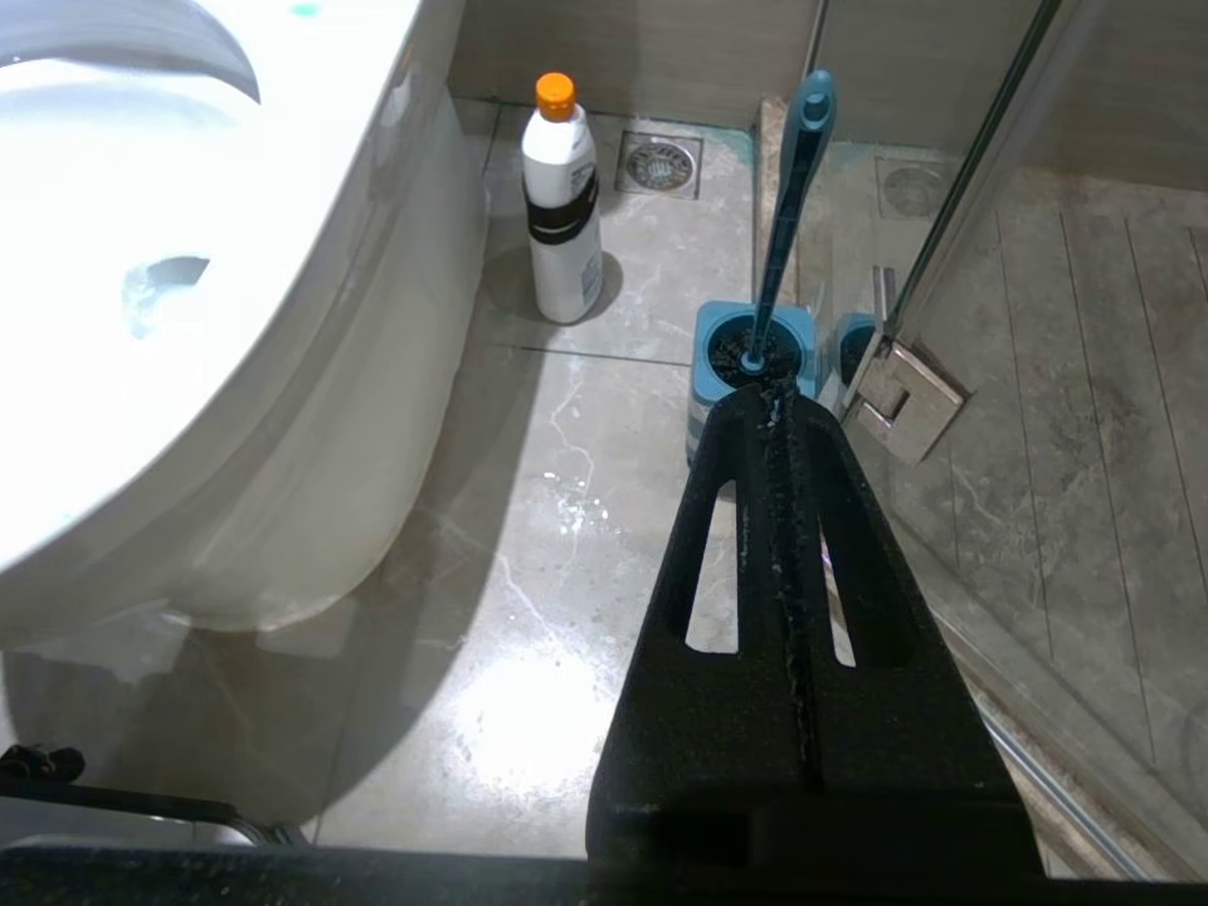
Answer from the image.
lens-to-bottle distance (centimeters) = 71.4
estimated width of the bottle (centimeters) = 7.0
